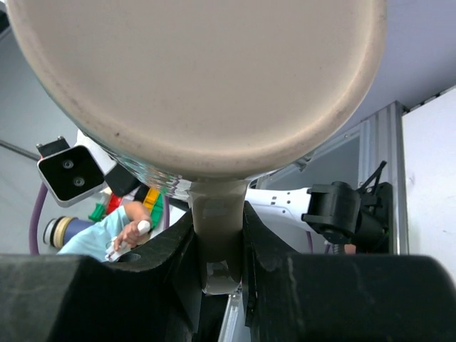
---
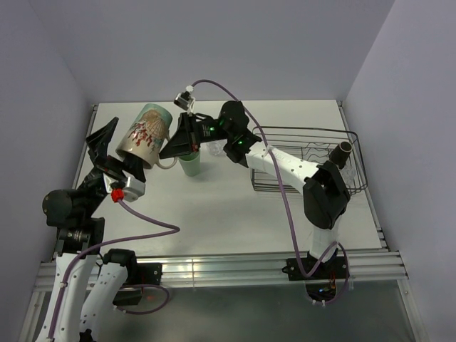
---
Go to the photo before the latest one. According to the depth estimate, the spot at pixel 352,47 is 6.3 cm from the camera.
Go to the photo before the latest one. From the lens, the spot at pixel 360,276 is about 3.2 cm away.
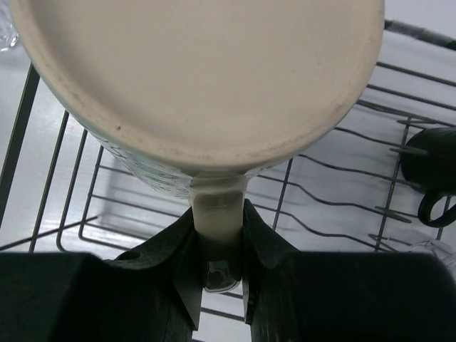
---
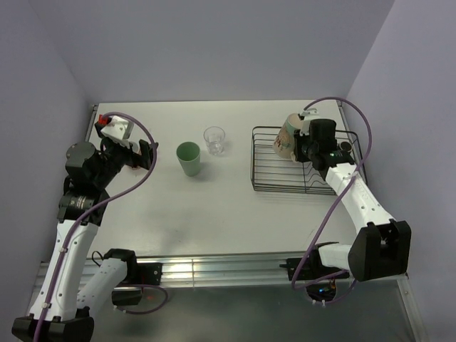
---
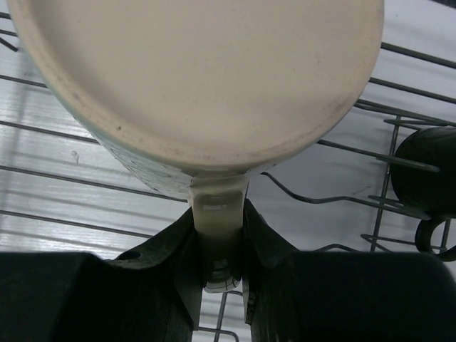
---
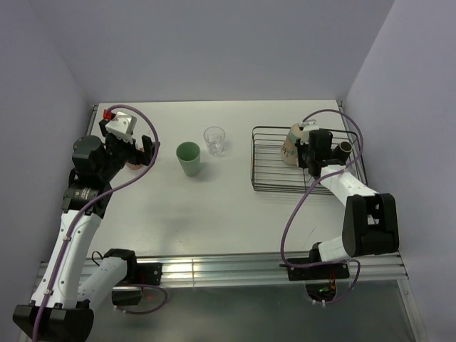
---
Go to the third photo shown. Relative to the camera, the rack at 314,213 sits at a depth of 30.8 cm.
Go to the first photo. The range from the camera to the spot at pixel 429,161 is 47.0 cm.
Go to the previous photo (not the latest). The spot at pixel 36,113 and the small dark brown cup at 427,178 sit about 28.9 cm from each other.
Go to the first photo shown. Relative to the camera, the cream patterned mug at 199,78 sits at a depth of 5.6 cm.
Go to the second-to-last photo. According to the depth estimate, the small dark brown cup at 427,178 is 19.1 cm from the camera.
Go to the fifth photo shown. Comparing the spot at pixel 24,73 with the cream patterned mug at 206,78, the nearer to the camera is the cream patterned mug at 206,78.
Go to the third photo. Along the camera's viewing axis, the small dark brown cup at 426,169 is 25.9 cm out.
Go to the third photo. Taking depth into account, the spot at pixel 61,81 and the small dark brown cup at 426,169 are 29.6 cm apart.
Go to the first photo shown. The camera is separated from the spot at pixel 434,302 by 3.3 cm.
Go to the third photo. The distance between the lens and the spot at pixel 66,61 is 5.4 cm.
